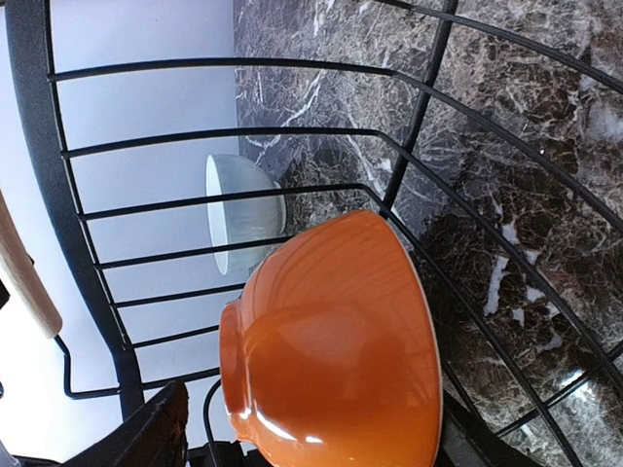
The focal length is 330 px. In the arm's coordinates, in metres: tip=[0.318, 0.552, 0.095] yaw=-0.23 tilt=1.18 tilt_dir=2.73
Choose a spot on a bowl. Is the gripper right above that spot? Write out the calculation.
Bowl: pixel (332, 374)
Where the gripper would land: (475, 337)
Offset right in the image ≈ 0.015 m, ignoring height (the point only appears left of the landing spot because of the viewpoint)
Offset up in the image ≈ 0.023 m, ignoring height (the point only appears below the landing spot because of the viewpoint)
Image right, in the arm's axes = (cos(yaw), sin(yaw)) = (cos(-0.23), sin(-0.23)) = (0.974, -0.228)
Image up, in the arm's axes = (-sin(yaw), cos(yaw)) = (0.228, 0.974)
Move = offset right × image right + offset up × image up = 0.015 × (0.974, -0.228) + 0.023 × (0.228, 0.974) = (0.020, 0.019) m
New position = tip + move = (0.318, 0.552) + (0.020, 0.019) = (0.338, 0.571) m
Distance to move = √(0.020² + 0.019²) = 0.028 m
Lined up (within 0.02 m)? 0.028 ≥ 0.02, so no
